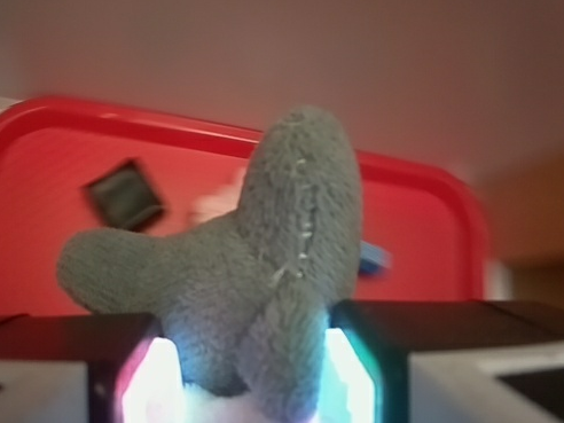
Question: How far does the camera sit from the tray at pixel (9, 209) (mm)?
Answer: 242

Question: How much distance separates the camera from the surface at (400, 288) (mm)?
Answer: 332

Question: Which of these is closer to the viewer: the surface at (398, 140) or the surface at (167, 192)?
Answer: surface at (167, 192)

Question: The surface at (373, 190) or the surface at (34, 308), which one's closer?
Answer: surface at (34, 308)

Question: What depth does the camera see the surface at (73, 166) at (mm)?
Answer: 262

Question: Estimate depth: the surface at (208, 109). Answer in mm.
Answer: 290

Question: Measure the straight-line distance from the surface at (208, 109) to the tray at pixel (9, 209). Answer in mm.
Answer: 164

